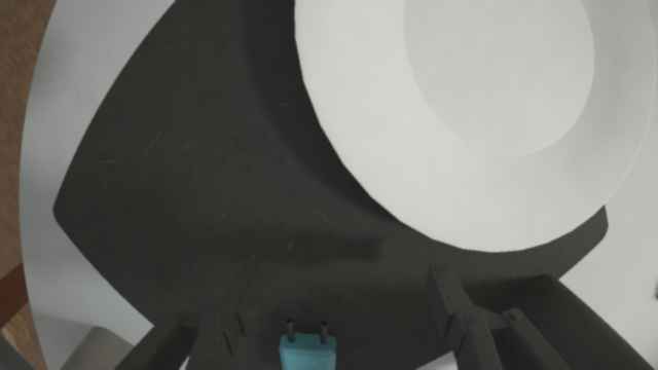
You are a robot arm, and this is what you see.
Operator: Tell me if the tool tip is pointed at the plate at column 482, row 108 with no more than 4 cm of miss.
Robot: No.
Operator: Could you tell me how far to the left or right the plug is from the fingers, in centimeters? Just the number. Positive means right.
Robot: -2.0
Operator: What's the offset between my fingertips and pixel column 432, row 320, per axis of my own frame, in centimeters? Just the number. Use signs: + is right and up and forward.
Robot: (+5.4, -5.2, +2.7)
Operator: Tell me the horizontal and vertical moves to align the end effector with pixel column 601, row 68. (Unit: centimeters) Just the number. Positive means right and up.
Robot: (+13.2, +10.2)
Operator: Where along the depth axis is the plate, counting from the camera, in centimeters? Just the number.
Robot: 11.3
